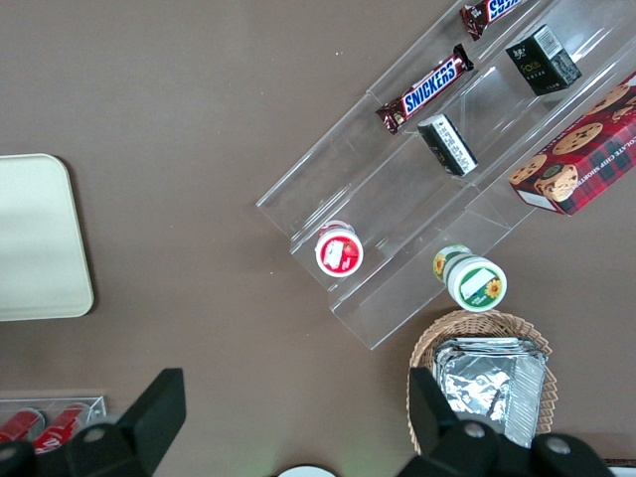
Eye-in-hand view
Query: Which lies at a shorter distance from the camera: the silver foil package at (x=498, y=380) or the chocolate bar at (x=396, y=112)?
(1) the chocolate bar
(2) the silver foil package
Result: (1) the chocolate bar
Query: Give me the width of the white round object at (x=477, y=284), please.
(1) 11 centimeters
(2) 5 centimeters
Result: (2) 5 centimeters
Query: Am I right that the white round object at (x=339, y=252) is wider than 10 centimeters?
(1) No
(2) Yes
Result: (1) No
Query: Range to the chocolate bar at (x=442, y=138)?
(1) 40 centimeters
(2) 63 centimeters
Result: (1) 40 centimeters
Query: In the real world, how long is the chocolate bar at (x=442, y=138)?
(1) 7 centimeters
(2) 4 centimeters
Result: (1) 7 centimeters
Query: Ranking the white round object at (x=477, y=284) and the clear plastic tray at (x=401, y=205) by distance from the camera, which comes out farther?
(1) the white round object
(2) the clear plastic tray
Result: (2) the clear plastic tray
